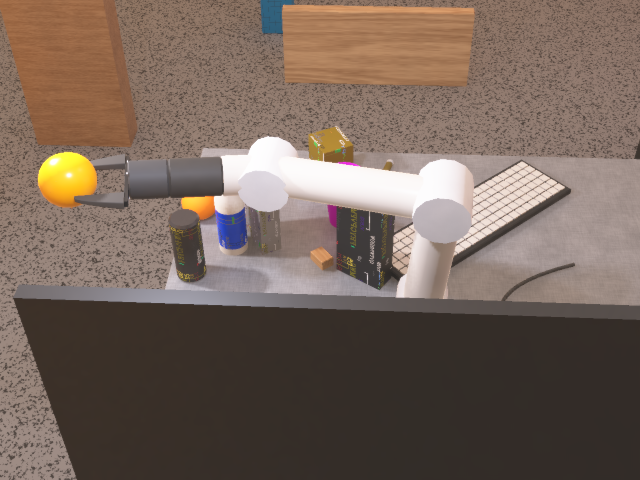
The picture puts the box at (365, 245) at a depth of 1.50 m.
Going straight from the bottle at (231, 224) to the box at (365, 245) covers 0.25 m.
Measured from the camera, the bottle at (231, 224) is 1.57 m away.
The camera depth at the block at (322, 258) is 1.58 m.
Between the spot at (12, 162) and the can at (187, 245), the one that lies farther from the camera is the spot at (12, 162).
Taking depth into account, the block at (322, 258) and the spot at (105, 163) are 0.44 m apart.
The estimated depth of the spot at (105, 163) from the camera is 1.32 m.
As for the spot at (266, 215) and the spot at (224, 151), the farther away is the spot at (224, 151).
